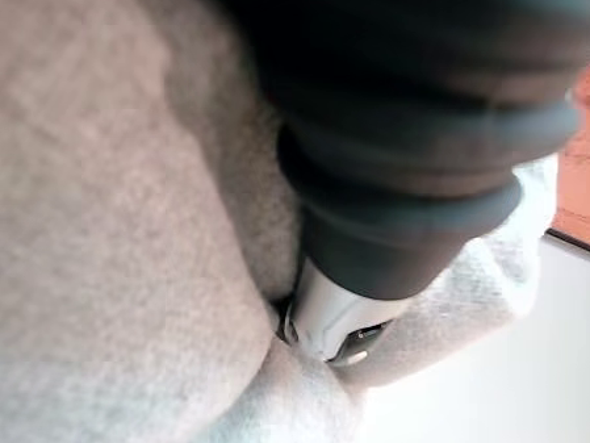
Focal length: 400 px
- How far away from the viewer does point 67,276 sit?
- About 0.053 metres
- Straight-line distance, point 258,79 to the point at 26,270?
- About 0.047 metres
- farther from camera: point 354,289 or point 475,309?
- Point 475,309
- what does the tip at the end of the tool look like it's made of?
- It looks like shiny, silvery metal.
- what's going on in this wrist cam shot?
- A gripper with a black ribbed body and a shiny metal tip is pressed into a bunched-up piece of light grey fabric on a white surface.
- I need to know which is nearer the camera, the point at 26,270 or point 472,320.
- The point at 26,270
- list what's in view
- light grey fabric, black ribbed gripper with metal tip, white surface, reddish-orange area at the edge
